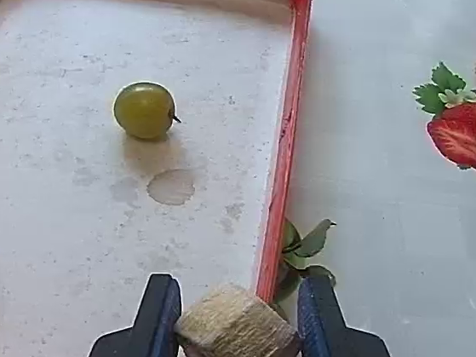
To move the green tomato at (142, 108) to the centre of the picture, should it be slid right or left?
Right
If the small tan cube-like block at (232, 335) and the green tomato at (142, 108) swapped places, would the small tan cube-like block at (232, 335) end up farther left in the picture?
Yes
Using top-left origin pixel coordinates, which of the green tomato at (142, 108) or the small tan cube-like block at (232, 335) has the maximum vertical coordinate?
The small tan cube-like block
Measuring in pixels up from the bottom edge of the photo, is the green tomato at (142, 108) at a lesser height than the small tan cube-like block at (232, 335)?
No
